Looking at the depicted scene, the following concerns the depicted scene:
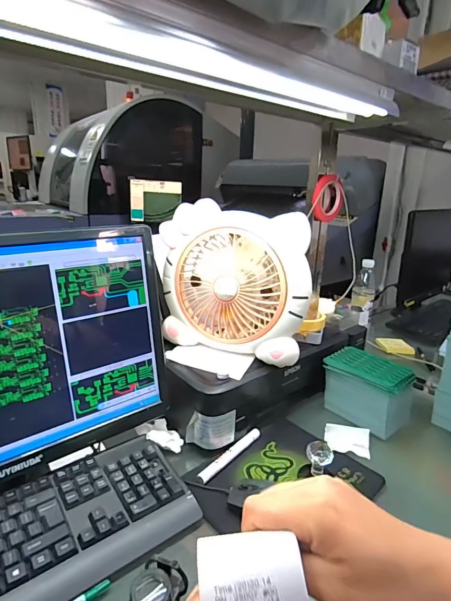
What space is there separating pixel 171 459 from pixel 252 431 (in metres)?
0.145

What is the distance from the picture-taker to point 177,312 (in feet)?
2.209

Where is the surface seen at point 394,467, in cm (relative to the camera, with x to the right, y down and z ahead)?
(26.9, 26.6, 59.1)

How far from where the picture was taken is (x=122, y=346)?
1014 millimetres

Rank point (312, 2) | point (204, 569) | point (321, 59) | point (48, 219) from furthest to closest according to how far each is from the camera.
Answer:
point (48, 219) → point (321, 59) → point (312, 2) → point (204, 569)

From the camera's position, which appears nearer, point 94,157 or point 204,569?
point 204,569

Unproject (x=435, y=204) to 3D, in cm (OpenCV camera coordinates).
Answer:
(97.0, -44.5, 171.0)

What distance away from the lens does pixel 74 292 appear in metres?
0.485

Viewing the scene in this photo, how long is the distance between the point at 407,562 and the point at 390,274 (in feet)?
5.924

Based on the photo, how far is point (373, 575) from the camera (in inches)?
7.76

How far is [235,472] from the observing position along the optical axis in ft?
1.852

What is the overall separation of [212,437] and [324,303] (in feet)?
1.450

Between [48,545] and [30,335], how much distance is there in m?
0.238

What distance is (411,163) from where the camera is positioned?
1672mm

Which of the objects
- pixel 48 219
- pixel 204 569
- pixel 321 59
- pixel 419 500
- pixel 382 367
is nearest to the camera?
pixel 204 569

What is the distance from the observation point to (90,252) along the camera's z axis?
496mm

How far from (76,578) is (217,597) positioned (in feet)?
0.930

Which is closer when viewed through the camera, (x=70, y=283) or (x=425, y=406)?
(x=70, y=283)

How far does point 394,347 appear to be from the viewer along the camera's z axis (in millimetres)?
998

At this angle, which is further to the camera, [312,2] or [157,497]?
[157,497]

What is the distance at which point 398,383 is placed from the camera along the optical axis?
62.6cm

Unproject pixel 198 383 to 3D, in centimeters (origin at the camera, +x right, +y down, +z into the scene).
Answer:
(-4.2, 13.1, 58.4)

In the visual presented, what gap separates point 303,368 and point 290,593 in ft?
1.784
